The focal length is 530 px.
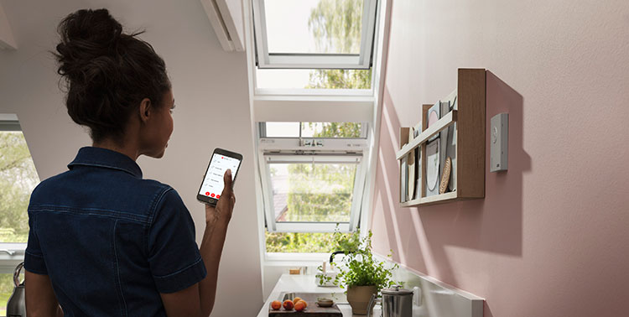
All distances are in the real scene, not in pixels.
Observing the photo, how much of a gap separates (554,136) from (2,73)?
121 inches

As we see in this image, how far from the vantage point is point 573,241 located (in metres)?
0.83

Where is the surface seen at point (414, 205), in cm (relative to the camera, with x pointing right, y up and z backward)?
(38, -18, -201)

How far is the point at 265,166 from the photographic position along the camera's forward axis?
154 inches

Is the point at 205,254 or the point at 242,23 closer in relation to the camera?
the point at 205,254

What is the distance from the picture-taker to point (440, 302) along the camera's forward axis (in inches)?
63.0

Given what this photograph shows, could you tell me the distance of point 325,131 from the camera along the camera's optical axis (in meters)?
3.83

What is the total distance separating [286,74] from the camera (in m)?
3.58

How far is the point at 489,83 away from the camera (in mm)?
1272

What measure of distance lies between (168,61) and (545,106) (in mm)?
2390

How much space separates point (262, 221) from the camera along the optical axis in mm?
3799

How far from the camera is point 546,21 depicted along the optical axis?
37.5 inches

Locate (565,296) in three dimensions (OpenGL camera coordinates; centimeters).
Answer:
(41, -23, -86)

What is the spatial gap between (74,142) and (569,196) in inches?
123

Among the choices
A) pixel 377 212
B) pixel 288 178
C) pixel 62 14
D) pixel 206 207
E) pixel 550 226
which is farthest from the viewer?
pixel 288 178

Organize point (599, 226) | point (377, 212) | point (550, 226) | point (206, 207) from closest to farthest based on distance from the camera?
1. point (599, 226)
2. point (550, 226)
3. point (206, 207)
4. point (377, 212)

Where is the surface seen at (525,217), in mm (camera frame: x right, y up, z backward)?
(417, -117, -1039)

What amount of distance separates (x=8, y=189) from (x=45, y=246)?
3664 millimetres

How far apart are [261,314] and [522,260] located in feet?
4.48

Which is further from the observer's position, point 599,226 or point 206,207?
point 206,207

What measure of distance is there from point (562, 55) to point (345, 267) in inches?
125

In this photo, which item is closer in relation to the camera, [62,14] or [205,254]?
[205,254]

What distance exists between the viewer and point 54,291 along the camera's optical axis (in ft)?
3.13
